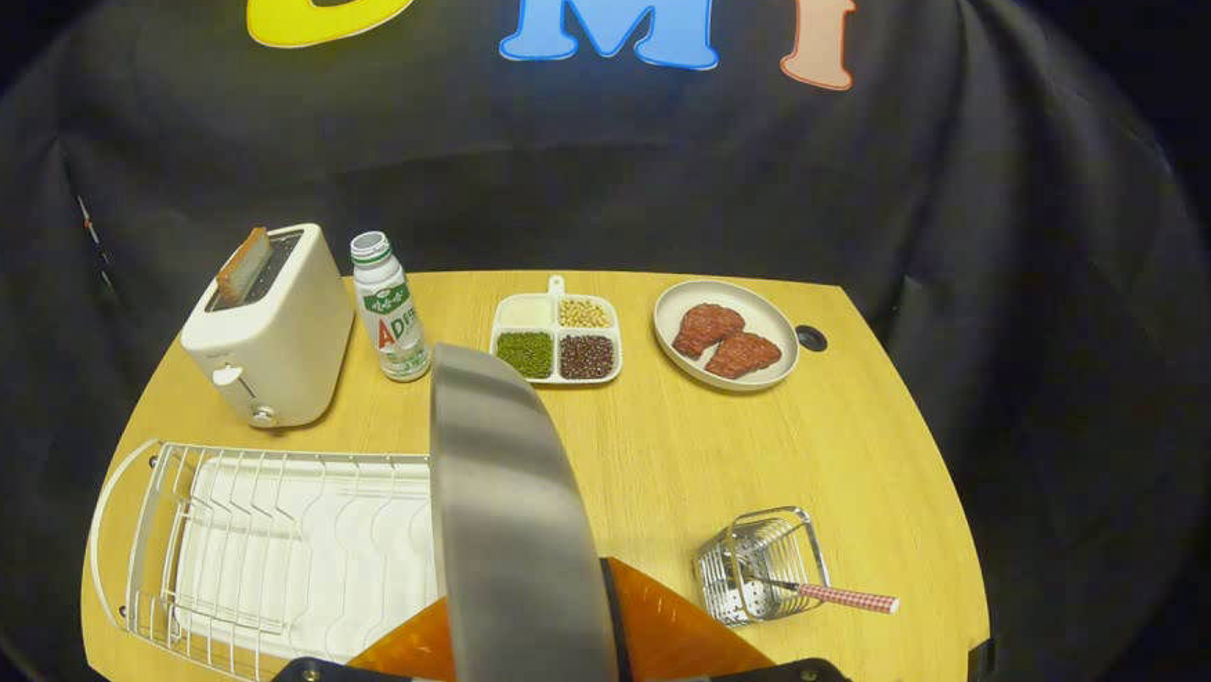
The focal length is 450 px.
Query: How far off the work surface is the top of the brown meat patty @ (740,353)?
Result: 2.1 cm
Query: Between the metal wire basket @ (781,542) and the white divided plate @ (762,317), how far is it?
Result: 38.0 cm
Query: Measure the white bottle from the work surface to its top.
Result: 20.1 cm
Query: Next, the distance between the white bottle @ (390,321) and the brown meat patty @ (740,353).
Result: 41.4 cm
